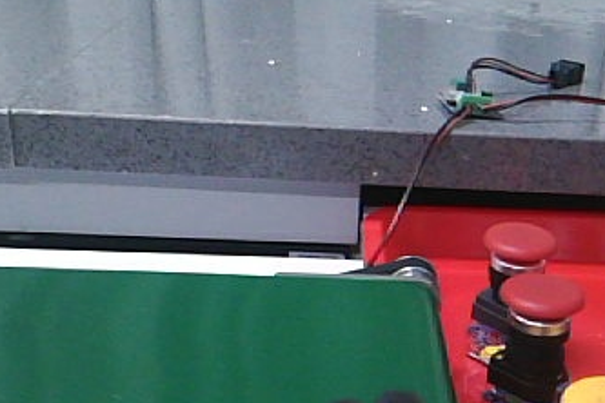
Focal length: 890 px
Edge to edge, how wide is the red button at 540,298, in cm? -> The red button at 540,298: about 3.7 cm.
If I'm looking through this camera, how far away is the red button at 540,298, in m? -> It's 0.402 m away.
